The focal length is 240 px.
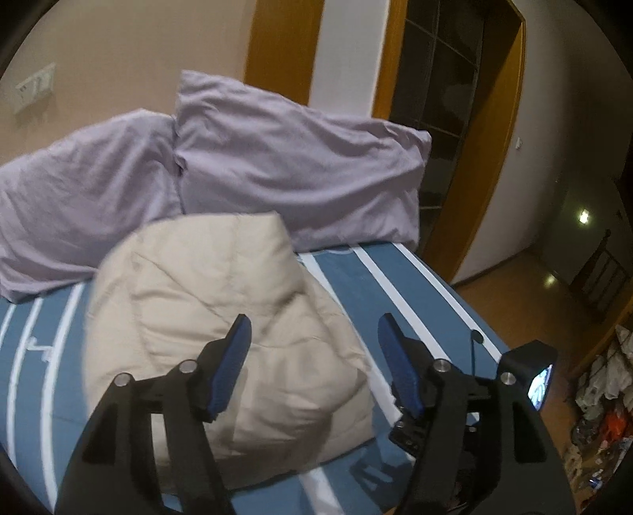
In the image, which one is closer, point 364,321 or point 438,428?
point 438,428

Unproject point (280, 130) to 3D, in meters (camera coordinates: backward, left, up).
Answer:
(-0.406, 0.064, 0.239)

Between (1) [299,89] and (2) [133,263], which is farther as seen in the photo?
(1) [299,89]

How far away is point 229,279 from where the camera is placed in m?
0.180

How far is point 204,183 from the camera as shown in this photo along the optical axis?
0.391 metres

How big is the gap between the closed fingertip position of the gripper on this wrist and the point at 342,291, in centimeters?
31.9

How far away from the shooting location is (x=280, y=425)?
11.7 cm

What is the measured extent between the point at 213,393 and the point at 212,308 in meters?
0.107

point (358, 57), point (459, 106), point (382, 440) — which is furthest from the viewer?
point (459, 106)

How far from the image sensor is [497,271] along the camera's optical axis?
1.969 meters

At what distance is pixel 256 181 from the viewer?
0.415m

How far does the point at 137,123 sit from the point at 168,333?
0.430 meters

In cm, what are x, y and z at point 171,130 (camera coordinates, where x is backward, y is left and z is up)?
(-37.2, 28.4, 25.6)

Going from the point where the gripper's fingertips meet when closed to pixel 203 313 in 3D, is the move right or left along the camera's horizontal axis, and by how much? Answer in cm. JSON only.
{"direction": "left", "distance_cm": 7.9}

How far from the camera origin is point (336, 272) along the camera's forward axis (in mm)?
489

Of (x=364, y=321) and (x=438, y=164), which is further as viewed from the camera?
(x=438, y=164)

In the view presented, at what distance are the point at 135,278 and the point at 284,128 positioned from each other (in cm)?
36.8

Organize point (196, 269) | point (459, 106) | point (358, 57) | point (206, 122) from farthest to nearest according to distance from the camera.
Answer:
point (459, 106) → point (358, 57) → point (206, 122) → point (196, 269)

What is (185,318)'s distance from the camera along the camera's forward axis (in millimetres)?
152

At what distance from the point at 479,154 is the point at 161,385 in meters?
1.576

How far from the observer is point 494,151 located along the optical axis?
98.6cm

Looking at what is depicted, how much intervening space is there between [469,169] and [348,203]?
1.158m

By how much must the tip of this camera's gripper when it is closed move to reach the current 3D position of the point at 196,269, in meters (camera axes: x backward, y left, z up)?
(-0.052, 0.096, 0.027)

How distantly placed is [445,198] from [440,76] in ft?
2.586

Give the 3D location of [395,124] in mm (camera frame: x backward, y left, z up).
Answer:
(-532, -204, 343)

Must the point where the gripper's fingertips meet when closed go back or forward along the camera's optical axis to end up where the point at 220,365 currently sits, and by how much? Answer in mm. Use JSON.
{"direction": "back", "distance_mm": 54}

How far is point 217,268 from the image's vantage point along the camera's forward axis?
0.606 ft
